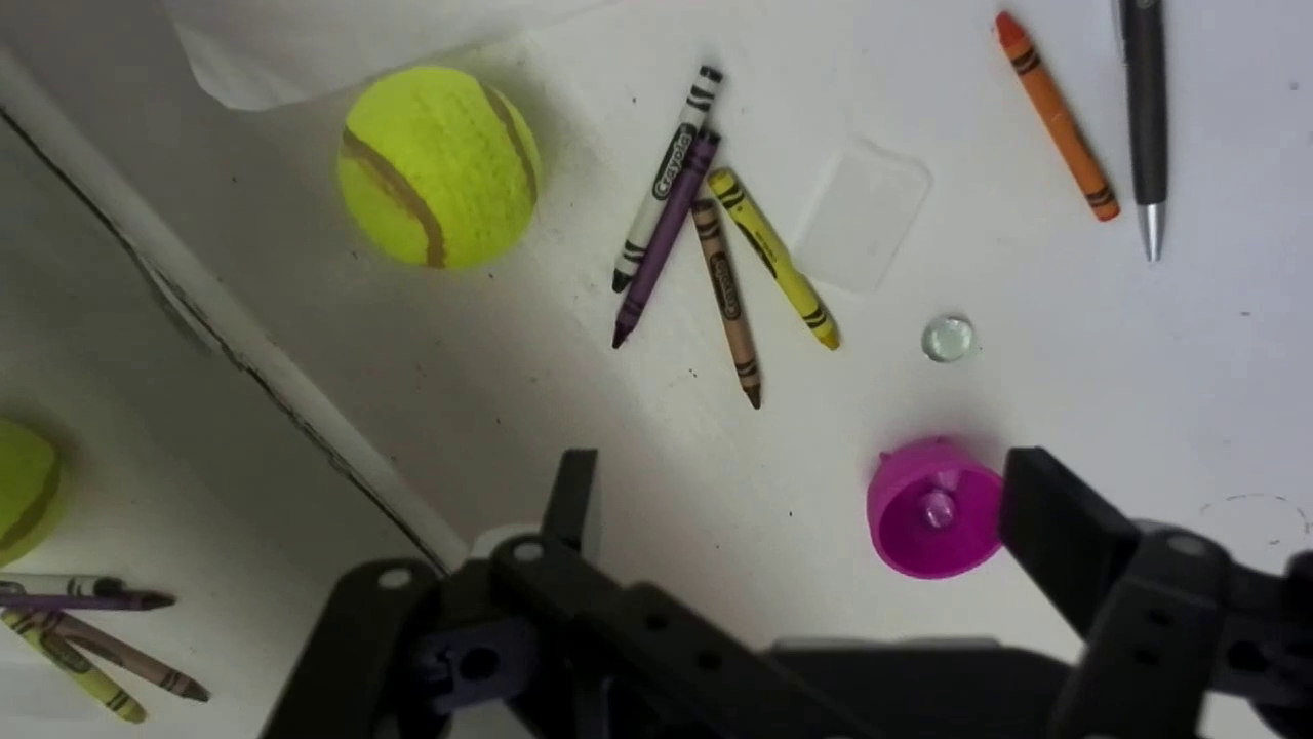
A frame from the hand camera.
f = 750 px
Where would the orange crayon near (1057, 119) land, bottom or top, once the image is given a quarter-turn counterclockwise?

top

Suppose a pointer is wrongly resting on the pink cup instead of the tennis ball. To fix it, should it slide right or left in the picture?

left

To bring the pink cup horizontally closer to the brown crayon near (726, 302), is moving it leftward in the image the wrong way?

no

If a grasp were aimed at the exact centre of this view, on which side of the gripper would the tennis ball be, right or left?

left

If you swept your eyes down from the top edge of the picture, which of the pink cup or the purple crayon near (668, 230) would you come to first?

the purple crayon

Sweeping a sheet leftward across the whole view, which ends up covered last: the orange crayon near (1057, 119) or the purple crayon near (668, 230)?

the purple crayon

